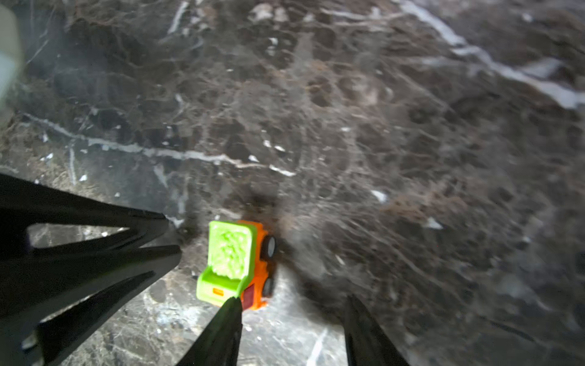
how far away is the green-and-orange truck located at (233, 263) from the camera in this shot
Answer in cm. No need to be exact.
Around 11 centimetres.

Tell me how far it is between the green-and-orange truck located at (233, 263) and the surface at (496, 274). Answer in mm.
Roughly 128 millimetres in a straight line.

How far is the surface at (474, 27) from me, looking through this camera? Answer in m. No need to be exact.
That's 0.11 metres.

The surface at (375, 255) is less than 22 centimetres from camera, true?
Yep

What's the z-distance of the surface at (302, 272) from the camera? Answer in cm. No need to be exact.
Somewhere near 12 centimetres.

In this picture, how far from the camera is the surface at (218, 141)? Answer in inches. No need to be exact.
I'd say 6 inches.

